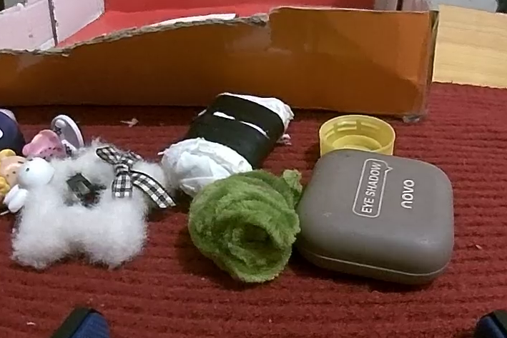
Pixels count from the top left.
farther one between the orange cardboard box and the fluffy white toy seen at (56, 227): The orange cardboard box
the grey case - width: 0.047 m
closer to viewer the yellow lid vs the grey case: The grey case
